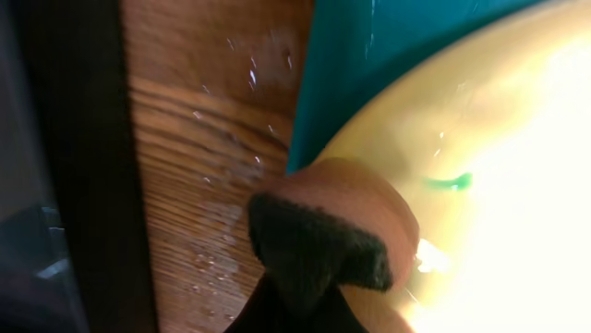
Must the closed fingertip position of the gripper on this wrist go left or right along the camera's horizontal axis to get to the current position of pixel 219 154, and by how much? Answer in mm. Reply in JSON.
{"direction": "left", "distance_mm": 31}

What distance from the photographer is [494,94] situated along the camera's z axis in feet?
0.282

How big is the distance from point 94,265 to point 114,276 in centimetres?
1.4

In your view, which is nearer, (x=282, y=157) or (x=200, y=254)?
(x=282, y=157)

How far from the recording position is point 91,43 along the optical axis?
4.29 inches

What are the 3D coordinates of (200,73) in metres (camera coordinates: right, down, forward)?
(-0.036, -0.035, 0.112)

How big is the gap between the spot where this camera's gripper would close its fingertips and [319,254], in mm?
21

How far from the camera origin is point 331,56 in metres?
0.097

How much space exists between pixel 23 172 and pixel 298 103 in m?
0.153

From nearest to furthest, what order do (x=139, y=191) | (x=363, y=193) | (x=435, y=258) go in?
(x=363, y=193)
(x=435, y=258)
(x=139, y=191)

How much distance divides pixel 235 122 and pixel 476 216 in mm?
94

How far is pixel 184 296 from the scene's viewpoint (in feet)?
0.535

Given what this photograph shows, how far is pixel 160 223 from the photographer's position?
0.480 ft

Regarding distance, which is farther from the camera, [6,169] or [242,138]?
[6,169]

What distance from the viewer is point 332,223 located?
8.1 centimetres

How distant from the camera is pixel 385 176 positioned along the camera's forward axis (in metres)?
0.101

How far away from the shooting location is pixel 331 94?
0.334ft

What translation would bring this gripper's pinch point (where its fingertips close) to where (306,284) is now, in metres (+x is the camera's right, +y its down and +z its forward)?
(0.003, -0.005, -0.022)

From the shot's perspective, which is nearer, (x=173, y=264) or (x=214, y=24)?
(x=214, y=24)

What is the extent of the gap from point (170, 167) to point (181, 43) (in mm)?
53

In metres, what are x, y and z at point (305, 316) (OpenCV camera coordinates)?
(0.002, 0.032, 0.065)

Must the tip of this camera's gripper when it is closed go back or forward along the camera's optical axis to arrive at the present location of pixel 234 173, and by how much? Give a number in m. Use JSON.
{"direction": "forward", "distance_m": 0.029}

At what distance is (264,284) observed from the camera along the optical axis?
0.074 meters

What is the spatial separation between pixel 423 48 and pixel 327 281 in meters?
0.073

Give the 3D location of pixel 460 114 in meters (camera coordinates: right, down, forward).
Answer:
(0.049, -0.016, 0.090)

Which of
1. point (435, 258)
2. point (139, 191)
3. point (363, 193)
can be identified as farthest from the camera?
point (139, 191)

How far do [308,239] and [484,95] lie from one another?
6.5cm
